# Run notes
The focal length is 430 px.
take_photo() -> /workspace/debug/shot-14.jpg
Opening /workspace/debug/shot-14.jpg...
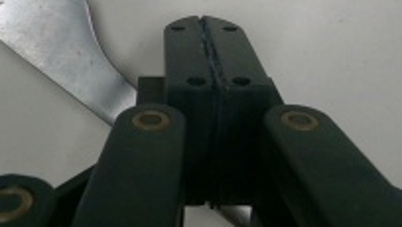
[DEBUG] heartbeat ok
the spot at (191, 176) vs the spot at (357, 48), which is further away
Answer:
spot at (357, 48)
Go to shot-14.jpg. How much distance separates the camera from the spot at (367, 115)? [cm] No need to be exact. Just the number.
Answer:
11
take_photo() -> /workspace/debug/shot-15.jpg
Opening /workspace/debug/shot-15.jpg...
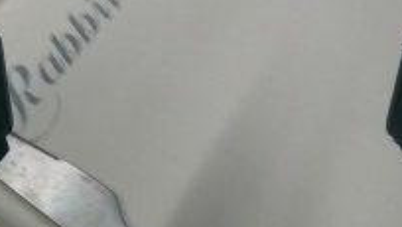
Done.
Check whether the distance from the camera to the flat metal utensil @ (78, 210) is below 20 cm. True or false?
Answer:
true
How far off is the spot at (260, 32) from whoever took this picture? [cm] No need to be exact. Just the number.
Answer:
20
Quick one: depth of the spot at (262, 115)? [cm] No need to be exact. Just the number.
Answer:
18
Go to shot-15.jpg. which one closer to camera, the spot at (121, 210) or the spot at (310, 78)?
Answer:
spot at (121, 210)
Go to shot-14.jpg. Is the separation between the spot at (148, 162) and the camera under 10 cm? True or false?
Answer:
true
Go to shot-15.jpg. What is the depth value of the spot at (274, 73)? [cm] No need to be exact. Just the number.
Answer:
19
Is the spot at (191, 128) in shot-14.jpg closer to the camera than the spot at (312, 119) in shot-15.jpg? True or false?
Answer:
true
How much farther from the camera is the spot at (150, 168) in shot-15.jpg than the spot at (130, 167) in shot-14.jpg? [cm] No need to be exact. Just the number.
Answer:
10
